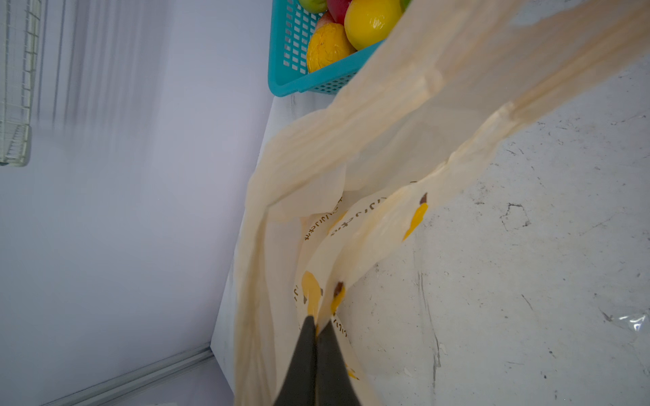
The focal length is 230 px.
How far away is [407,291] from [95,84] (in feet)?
1.62

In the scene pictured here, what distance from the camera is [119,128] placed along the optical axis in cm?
35.2

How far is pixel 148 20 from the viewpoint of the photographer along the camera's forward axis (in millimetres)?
331

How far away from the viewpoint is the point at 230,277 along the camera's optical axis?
1.839ft

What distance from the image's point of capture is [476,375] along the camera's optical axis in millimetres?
231

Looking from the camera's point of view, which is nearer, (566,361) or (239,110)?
(566,361)

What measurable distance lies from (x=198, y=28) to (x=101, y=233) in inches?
14.07

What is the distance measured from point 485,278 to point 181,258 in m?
0.54

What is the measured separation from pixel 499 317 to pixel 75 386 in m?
0.72

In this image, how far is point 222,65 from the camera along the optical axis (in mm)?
415

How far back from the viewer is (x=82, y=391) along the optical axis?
1.461 ft

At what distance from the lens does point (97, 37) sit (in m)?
0.30

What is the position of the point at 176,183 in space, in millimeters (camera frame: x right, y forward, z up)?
(-271, 432, 29)

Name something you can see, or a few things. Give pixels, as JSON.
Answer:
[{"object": "long cream bag handles", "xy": [527, 60]}]

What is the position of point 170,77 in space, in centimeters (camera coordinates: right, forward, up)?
(-24.2, 37.2, 18.6)

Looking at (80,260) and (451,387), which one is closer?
(451,387)

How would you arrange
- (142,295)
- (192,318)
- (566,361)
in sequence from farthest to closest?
1. (192,318)
2. (142,295)
3. (566,361)

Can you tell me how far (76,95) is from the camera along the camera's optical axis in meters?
0.31
